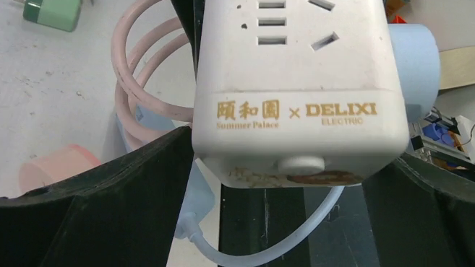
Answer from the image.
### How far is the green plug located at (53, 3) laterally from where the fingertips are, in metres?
Left 0.248 m

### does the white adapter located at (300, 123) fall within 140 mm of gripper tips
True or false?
True

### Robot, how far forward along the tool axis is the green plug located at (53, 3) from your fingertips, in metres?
0.206 m

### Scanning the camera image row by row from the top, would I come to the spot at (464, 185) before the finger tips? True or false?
False

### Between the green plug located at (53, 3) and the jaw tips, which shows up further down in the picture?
The jaw tips

